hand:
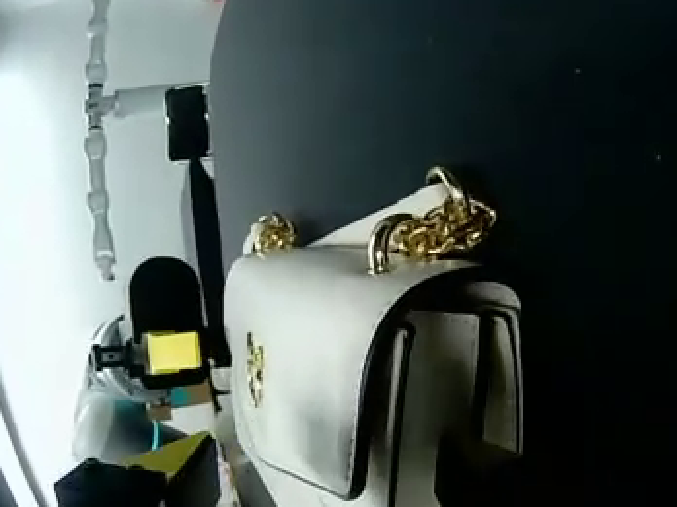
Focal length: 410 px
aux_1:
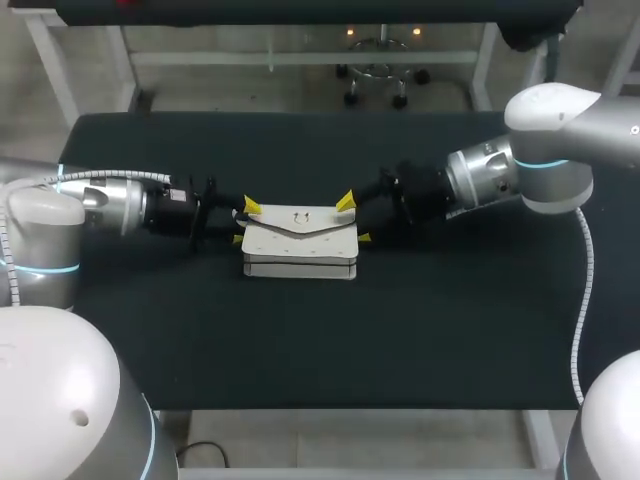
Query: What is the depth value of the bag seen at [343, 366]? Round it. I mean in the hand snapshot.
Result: ~10 centimetres.
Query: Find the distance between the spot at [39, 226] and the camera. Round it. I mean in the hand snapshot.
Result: ~231 centimetres.
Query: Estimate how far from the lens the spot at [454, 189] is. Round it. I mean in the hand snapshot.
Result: ~11 centimetres.
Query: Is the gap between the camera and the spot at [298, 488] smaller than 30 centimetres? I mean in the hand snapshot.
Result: Yes.
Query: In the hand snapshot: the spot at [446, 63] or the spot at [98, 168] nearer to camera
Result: The spot at [446, 63].
